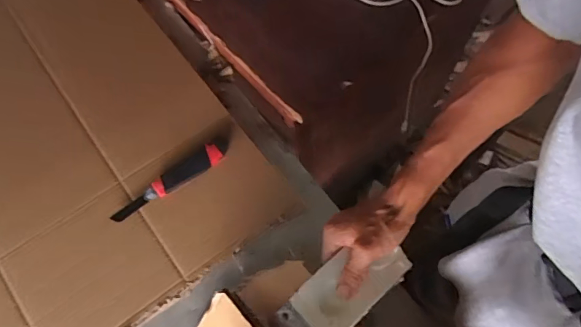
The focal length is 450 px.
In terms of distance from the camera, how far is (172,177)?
737 mm

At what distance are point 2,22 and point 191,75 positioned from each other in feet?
1.222

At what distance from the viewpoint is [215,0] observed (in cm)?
85.1

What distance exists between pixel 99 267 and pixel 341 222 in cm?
42.3

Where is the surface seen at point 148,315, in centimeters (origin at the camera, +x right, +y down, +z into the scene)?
(-21.4, 22.9, 67.1)

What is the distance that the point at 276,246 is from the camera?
2.365 feet

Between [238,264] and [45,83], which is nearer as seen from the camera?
[238,264]

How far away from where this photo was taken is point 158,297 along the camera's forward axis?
679 mm

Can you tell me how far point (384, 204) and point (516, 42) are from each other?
0.202 m

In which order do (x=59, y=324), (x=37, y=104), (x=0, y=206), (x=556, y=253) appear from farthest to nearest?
(x=37, y=104), (x=0, y=206), (x=59, y=324), (x=556, y=253)

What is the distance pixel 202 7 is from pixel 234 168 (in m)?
0.328

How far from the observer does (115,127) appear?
80.7 cm

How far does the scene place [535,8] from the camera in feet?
1.236

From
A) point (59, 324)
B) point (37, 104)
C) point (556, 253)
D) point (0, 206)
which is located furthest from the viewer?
point (37, 104)

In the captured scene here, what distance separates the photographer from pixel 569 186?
34.0 cm

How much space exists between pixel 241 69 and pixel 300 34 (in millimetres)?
127

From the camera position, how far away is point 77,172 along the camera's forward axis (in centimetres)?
78.3

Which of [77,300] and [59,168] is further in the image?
[59,168]

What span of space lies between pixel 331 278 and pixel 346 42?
48.2 cm

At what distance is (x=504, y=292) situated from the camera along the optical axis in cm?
45.8

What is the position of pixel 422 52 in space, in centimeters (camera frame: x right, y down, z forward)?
(24.9, -20.9, 84.0)

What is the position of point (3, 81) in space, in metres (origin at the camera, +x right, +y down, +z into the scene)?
(-0.524, -0.150, 0.812)

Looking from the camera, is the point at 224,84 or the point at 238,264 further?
the point at 224,84
